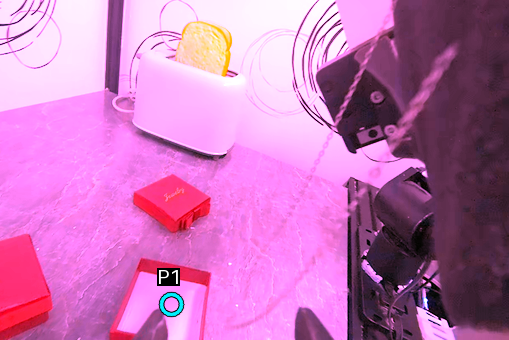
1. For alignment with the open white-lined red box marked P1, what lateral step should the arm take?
left by 65mm
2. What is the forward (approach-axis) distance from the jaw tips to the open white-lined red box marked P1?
147mm
